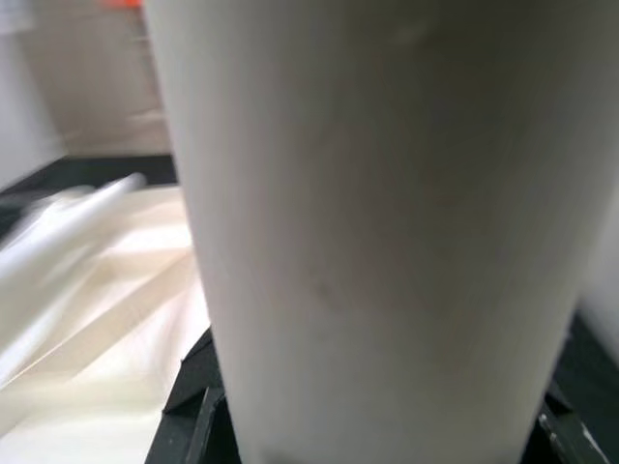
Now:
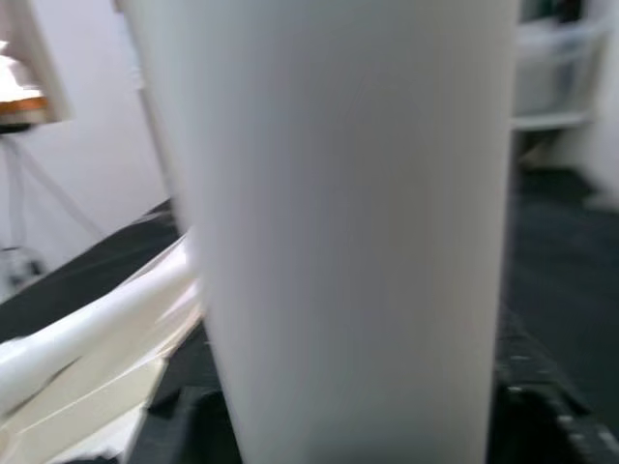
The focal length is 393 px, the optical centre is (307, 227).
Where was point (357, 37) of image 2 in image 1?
out of view
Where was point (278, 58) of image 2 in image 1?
out of view
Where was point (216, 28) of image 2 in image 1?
out of view
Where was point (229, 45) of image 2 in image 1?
out of view
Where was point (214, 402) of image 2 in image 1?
on the gripper
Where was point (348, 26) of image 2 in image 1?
out of view
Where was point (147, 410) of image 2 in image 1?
on the gripper
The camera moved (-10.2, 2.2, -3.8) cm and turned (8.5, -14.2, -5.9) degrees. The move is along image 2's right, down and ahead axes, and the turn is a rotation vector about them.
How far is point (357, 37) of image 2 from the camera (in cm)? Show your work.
In image 1: out of view, so can't triangulate
Estimated depth ≈ 4.1 cm
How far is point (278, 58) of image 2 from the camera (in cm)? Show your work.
In image 1: out of view, so can't triangulate
Estimated depth ≈ 4.2 cm
